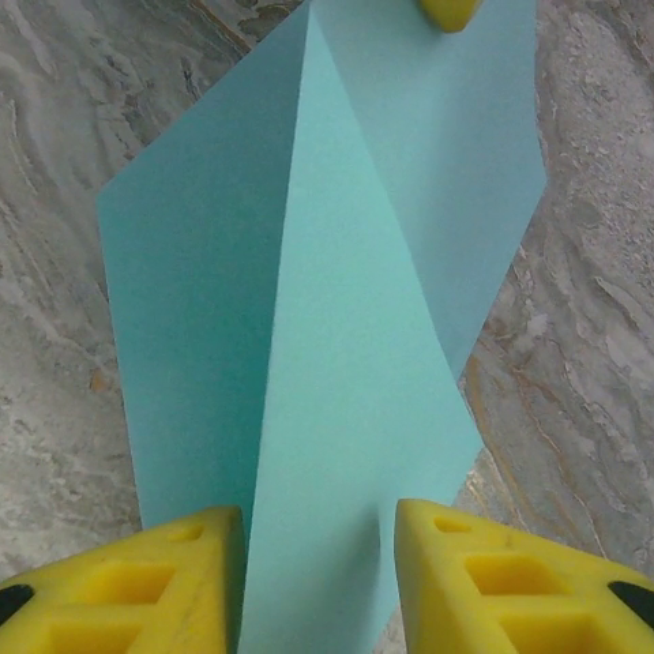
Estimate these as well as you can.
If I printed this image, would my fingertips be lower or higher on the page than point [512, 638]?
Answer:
higher
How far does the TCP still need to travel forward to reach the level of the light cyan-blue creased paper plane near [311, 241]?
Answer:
1.9cm
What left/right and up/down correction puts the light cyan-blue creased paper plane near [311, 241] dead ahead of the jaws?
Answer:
left: 0.2cm and up: 4.6cm
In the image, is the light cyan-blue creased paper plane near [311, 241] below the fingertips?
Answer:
no
